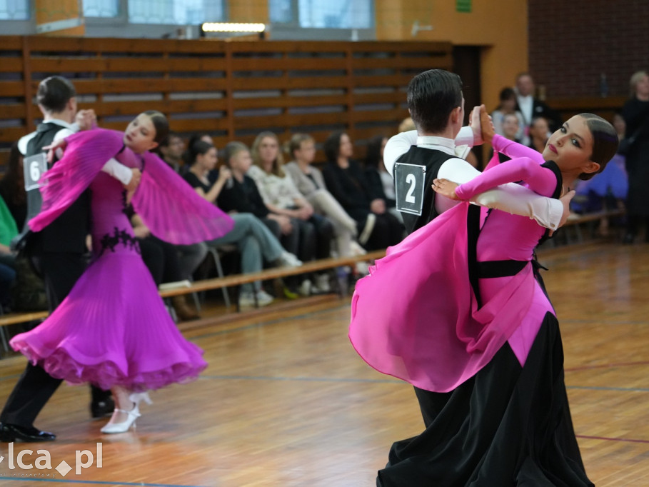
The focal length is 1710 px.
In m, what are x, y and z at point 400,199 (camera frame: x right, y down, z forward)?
(0.24, -0.14, 5.44)

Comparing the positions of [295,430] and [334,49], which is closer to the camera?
[295,430]

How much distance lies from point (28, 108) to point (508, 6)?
33.5 ft

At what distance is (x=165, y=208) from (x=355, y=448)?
2.16m

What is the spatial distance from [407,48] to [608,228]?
374 cm

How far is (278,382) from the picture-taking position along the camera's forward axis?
950cm

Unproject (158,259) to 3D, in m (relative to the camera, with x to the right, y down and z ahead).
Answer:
(-1.19, 0.11, 12.15)

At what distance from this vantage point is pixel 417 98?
521cm

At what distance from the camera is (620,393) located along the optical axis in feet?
27.3

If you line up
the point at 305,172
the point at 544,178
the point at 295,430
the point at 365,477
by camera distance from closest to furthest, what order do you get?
the point at 544,178, the point at 365,477, the point at 295,430, the point at 305,172

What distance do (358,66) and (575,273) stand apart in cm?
453

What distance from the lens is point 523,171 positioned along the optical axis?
4.65 meters

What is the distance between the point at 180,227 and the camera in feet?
29.3

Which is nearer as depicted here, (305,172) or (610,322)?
(610,322)

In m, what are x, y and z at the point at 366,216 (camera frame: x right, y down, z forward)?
(0.38, -0.25, 15.59)

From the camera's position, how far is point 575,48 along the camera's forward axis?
940 inches

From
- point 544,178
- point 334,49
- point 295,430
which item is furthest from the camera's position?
point 334,49

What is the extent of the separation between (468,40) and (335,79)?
11.3ft

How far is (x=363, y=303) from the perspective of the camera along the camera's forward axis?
5.28 metres

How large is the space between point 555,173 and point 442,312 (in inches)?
22.8

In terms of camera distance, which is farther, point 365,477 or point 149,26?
point 149,26

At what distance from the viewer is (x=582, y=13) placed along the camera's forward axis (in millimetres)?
23731

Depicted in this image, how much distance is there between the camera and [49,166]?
808cm
